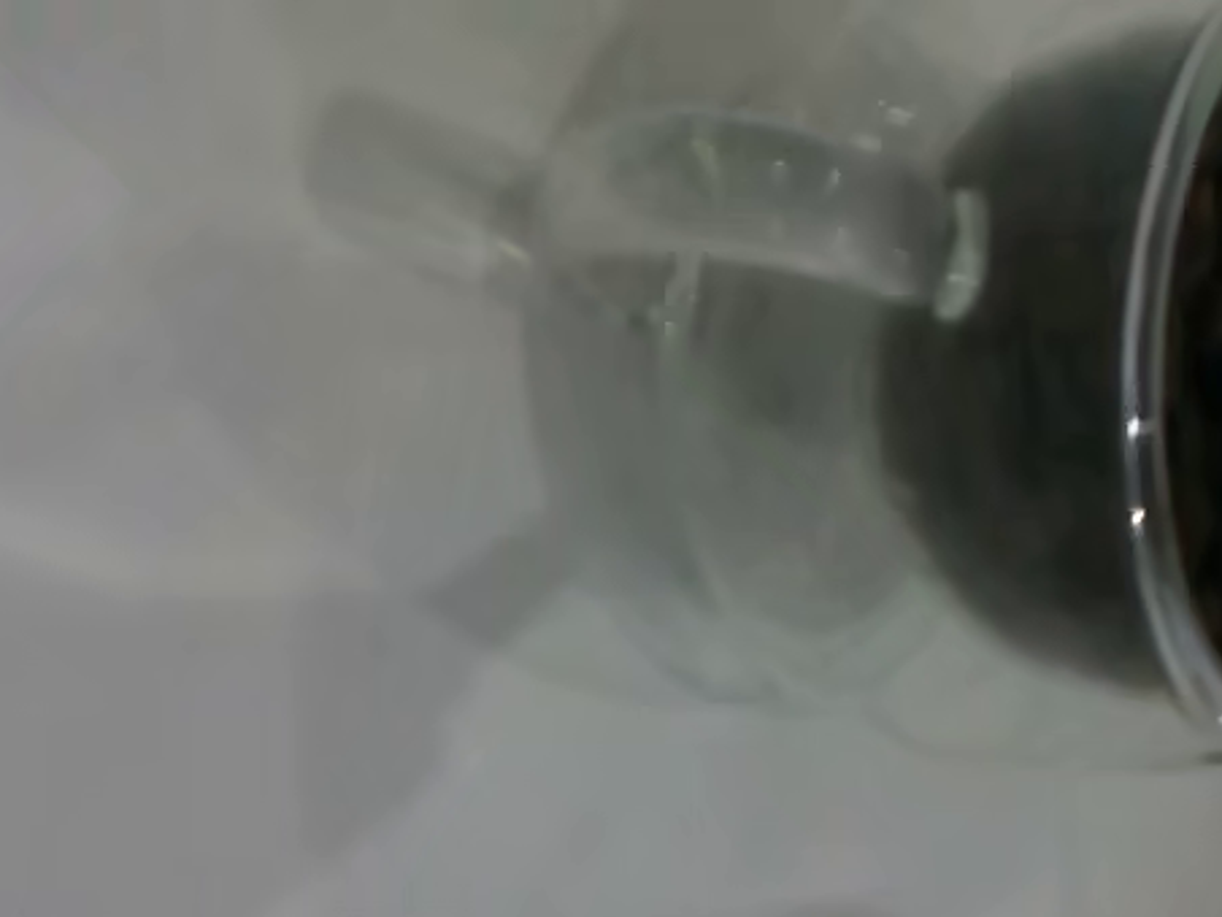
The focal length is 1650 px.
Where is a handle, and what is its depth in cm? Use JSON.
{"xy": [739, 187], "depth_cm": 22.9}
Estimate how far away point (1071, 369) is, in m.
0.183
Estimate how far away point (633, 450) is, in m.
0.218
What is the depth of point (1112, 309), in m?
0.178
